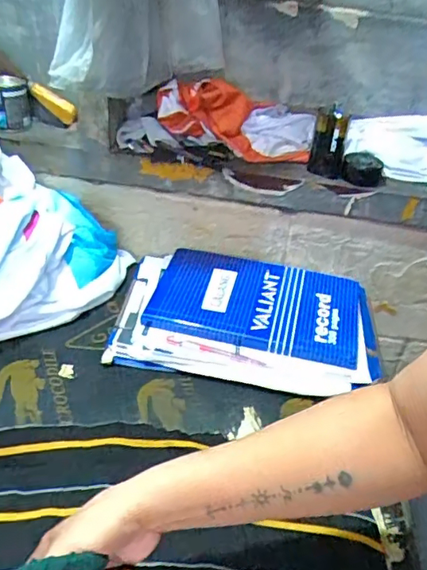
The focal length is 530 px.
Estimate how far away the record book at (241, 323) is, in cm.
74.0
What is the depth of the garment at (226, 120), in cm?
76.2
